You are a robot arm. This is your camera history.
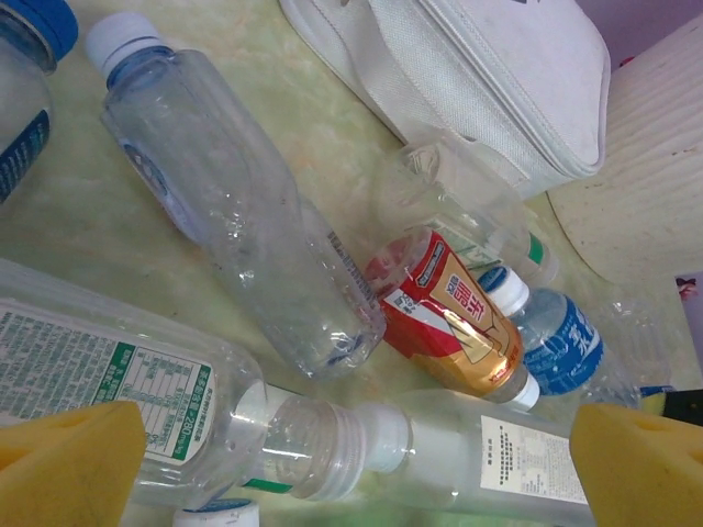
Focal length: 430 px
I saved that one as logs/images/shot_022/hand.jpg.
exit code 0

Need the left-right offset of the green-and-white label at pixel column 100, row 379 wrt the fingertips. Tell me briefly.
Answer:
From here, 3 in left.
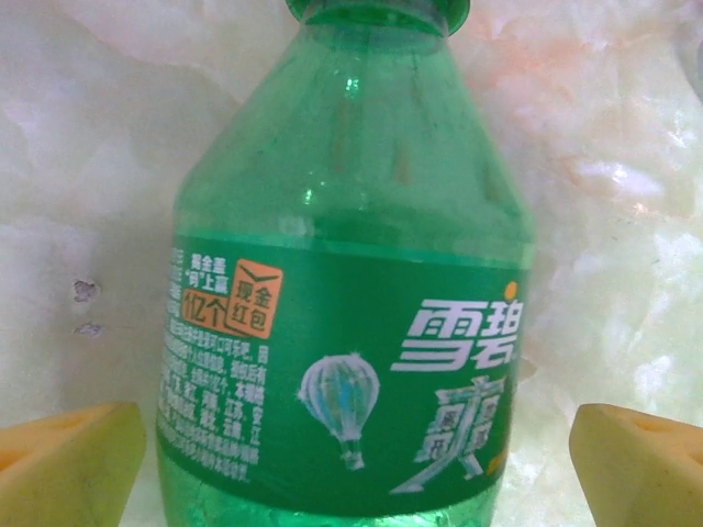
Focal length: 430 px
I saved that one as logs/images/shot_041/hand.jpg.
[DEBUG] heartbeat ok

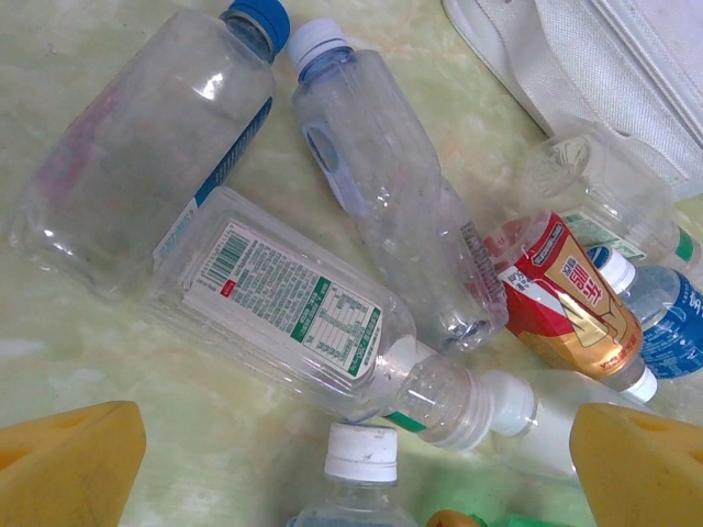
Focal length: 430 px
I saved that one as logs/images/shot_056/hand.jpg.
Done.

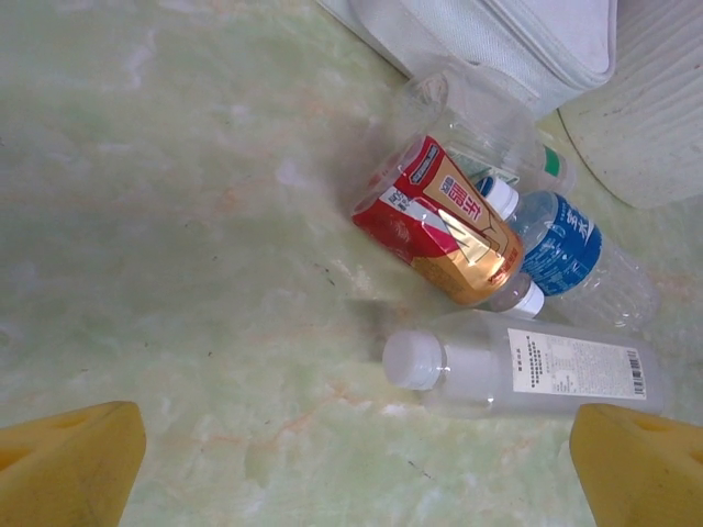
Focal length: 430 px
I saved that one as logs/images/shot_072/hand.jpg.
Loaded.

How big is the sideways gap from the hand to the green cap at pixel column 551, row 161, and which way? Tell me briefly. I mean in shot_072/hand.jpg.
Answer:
Approximately 6 in right.
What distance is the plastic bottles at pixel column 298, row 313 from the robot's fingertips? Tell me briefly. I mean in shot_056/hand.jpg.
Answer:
It measures 3 in.
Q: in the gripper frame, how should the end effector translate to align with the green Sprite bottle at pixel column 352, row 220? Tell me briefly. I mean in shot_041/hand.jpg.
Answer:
Shift it 0 in left and 2 in up.
